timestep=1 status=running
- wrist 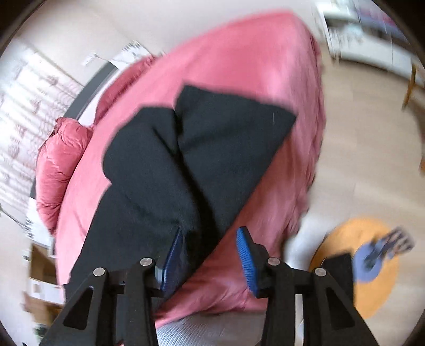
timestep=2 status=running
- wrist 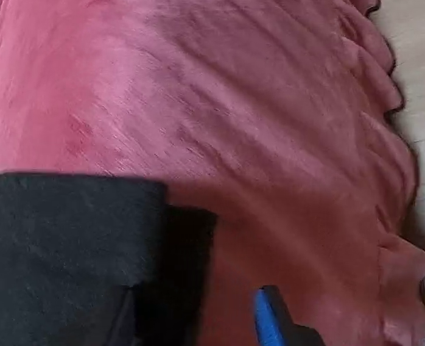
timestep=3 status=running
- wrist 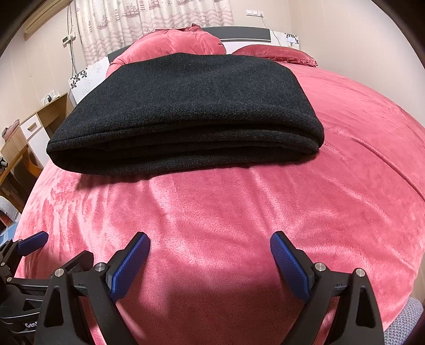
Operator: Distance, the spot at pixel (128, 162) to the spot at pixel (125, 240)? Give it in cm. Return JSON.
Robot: {"answer_cm": 8.5}
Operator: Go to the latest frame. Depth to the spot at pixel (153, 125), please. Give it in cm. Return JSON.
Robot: {"answer_cm": 12.3}
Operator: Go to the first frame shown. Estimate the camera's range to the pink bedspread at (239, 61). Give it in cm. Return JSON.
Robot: {"answer_cm": 26.8}
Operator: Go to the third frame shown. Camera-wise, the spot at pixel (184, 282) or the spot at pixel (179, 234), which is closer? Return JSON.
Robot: {"answer": "spot at pixel (184, 282)"}
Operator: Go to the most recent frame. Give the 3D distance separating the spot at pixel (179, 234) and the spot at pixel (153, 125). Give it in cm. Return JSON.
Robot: {"answer_cm": 9.3}
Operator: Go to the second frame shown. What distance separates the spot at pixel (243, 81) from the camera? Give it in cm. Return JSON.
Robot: {"answer_cm": 22.7}
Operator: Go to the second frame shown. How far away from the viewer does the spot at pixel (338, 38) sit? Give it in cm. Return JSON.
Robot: {"answer_cm": 35.9}
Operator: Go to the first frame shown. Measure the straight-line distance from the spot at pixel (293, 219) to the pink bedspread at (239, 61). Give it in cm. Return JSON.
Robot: {"answer_cm": 40.9}
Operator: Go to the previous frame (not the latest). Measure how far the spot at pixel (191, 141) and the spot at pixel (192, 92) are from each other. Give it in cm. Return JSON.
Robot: {"answer_cm": 2.9}
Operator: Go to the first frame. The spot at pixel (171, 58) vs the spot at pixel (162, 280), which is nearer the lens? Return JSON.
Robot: {"answer": "spot at pixel (162, 280)"}
